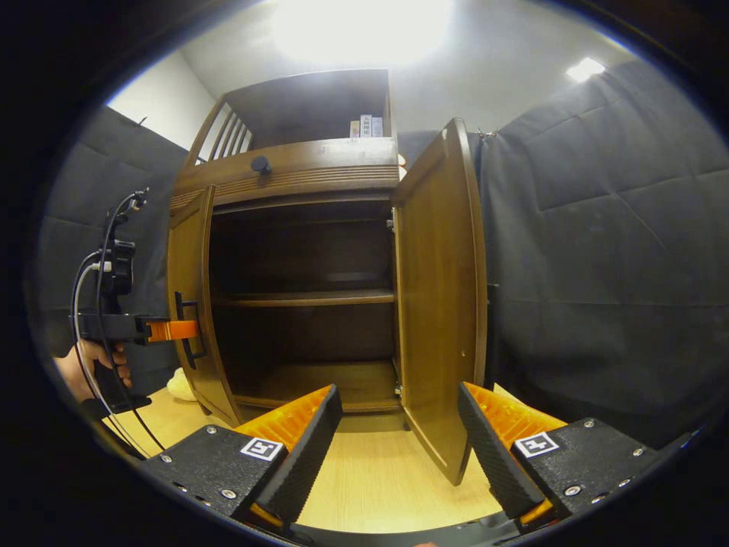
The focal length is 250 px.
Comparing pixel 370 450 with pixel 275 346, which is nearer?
pixel 370 450

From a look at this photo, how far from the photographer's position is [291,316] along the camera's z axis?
0.75 metres

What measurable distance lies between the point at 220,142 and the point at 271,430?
33.64 inches

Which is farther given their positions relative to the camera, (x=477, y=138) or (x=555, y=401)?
(x=477, y=138)

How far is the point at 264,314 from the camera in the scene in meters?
0.74

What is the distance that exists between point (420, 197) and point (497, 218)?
818mm

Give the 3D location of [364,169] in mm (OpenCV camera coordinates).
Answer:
(-6, -230, 440)

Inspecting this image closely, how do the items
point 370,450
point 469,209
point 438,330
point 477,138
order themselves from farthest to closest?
1. point 477,138
2. point 370,450
3. point 438,330
4. point 469,209

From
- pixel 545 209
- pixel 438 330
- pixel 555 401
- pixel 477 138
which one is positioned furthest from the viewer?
pixel 477 138

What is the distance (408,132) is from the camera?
1.15 metres

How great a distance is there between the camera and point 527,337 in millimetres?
675

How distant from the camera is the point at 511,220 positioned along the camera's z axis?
2.704ft

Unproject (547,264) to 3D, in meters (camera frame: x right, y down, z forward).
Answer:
(0.591, -0.037, 0.629)

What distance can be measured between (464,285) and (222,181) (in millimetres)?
535

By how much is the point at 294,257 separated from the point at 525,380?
91.8 centimetres

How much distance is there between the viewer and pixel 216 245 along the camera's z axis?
2.125 feet

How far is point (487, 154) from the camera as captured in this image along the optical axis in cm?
102.8

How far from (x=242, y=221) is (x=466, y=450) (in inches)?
26.19

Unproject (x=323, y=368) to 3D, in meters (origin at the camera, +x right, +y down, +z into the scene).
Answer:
(-0.134, 0.326, 0.685)

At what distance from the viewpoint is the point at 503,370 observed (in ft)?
2.50

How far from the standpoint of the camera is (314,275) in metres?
0.75

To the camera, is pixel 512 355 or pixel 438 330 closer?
pixel 438 330

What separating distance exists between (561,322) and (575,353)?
0.12m
